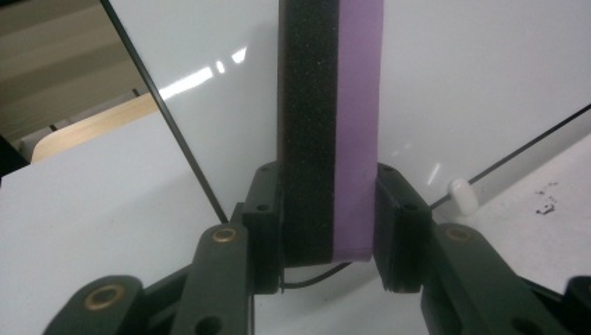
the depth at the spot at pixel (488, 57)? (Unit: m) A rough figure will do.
0.18 metres or so.

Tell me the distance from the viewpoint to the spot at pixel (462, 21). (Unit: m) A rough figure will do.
That's 0.17 metres.

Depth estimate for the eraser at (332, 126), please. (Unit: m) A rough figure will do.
About 0.08 metres from the camera.

